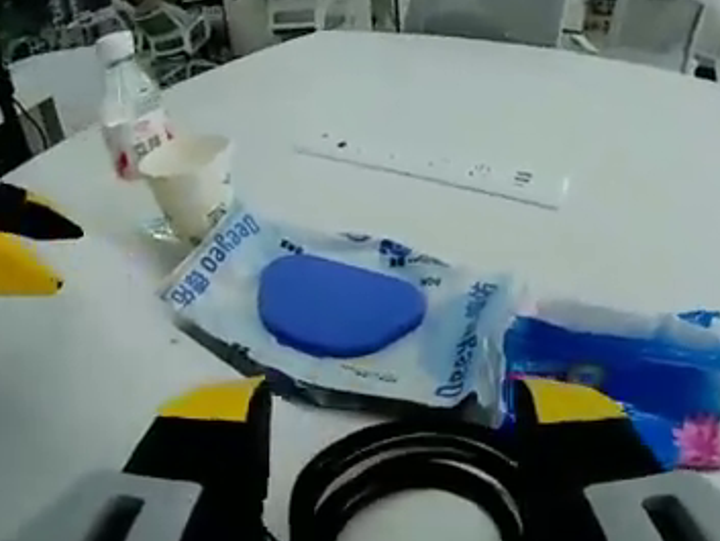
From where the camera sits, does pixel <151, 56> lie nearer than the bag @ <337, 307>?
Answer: No.
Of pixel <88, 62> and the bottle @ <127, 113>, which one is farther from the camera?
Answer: pixel <88, 62>
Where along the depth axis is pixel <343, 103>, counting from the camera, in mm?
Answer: 579
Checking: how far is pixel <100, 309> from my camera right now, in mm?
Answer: 298
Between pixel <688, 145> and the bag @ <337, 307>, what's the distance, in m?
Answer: 0.48
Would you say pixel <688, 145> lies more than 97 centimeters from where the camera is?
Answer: No.
